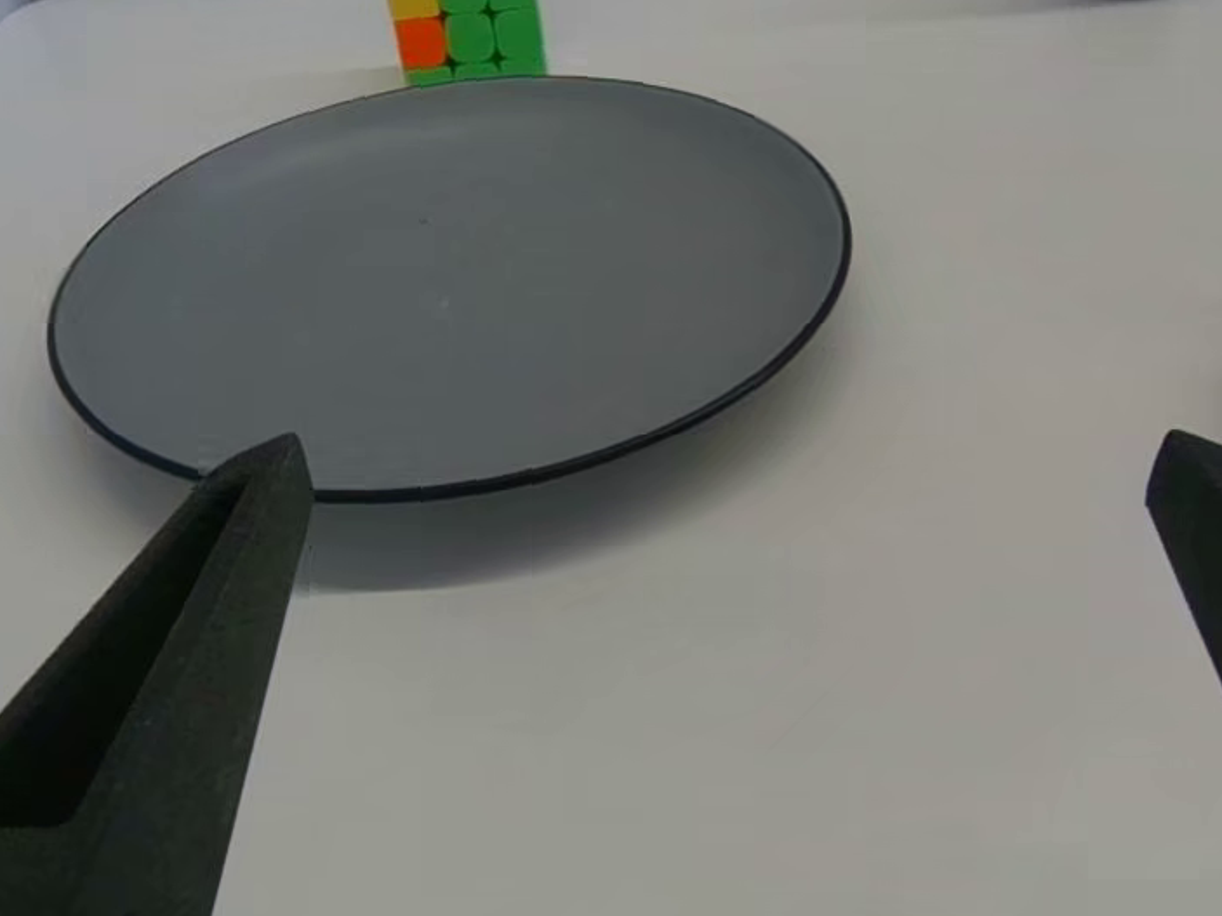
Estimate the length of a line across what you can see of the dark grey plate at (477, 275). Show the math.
Real size ≈ 21.6 cm
Opposite edges: (48, 343), (849, 237)
Apparent size = √((849 − 48)² + (343 − 237)²) = 808 px
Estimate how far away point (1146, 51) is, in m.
0.45
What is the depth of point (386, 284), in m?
0.34
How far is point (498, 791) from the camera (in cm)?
21.1
